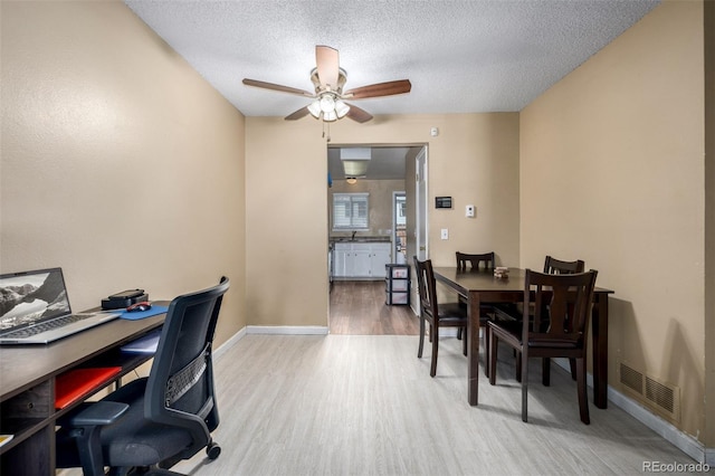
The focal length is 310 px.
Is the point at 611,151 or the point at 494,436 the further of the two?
the point at 611,151

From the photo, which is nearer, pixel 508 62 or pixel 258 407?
pixel 258 407

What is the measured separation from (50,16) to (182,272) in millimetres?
1566

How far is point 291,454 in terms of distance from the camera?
1.62 metres

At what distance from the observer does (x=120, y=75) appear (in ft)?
5.68

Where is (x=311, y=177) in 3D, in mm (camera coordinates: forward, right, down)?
(3445, -521, -684)

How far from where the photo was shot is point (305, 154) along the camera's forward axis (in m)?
3.45

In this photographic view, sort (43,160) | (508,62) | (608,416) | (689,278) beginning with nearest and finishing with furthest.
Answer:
(43,160) → (689,278) → (608,416) → (508,62)

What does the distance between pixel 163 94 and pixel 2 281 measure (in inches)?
59.6

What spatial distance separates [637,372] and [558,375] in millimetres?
675

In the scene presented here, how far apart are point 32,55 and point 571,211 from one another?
3425mm

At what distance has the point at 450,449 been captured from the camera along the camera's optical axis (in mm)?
1646

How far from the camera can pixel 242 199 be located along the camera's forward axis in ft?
11.2

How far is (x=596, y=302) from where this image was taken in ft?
6.62

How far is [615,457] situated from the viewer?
1.58m

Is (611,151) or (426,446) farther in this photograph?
(611,151)

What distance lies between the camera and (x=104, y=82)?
1.63 metres

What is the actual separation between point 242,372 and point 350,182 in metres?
5.51

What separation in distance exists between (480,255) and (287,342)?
2258mm

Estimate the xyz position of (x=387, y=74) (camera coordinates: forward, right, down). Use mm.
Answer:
(2539, 245, -1355)

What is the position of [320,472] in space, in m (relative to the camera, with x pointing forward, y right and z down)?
(1.50, -0.18, 1.14)

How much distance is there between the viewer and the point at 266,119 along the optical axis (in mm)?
3467

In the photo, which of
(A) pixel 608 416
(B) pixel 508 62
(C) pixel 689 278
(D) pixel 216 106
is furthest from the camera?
(D) pixel 216 106
